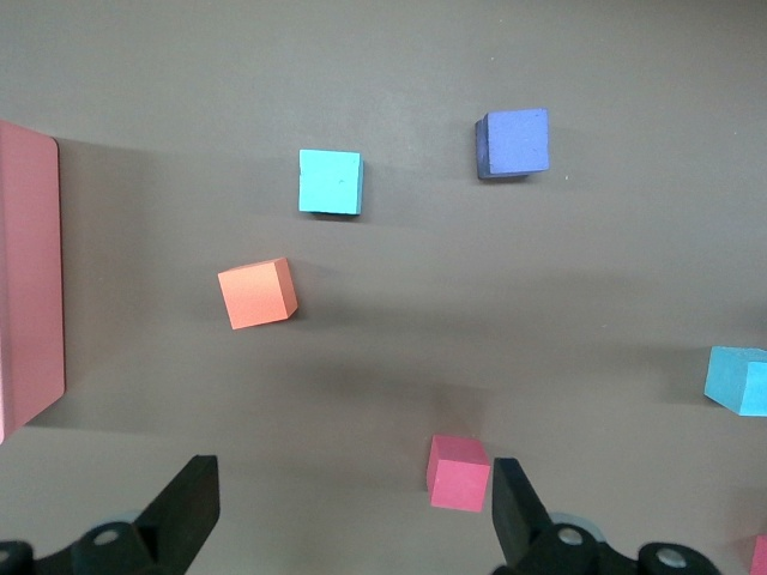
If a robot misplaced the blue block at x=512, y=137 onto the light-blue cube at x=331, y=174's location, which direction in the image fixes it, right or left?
right
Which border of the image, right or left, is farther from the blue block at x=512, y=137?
left
